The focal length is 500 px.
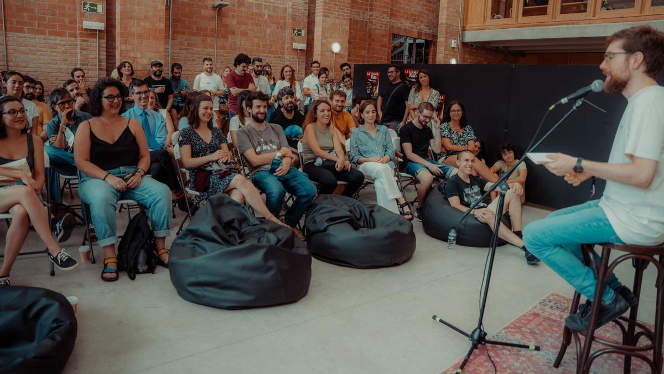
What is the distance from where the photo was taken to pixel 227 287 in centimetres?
301

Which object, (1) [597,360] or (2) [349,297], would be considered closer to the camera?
(1) [597,360]

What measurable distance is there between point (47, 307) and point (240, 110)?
3168 millimetres

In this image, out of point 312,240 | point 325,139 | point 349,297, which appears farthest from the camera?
point 325,139

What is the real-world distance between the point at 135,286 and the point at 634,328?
9.68 feet

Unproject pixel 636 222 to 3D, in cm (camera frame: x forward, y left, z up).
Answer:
(212, -129, -15)

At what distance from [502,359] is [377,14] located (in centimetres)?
1184

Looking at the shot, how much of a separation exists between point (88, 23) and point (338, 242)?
7.08 meters

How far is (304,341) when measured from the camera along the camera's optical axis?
2729mm

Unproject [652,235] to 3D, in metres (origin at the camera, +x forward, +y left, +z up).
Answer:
(2.12, -1.37, -0.20)

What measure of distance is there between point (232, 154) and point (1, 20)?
18.9 feet

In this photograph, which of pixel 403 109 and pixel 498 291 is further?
pixel 403 109

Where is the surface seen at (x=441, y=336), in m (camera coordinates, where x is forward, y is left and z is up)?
(2.87, -0.63, -0.86)

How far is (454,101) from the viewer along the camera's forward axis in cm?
635

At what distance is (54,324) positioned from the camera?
2234mm

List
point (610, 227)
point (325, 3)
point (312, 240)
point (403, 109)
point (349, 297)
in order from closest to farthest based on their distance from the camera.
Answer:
1. point (610, 227)
2. point (349, 297)
3. point (312, 240)
4. point (403, 109)
5. point (325, 3)

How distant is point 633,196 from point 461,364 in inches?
44.4

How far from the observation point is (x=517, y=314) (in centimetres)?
321

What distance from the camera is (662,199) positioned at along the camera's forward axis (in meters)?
2.08

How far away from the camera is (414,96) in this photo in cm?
793

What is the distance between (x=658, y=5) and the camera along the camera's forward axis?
11266 millimetres

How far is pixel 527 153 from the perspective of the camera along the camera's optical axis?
2324 mm
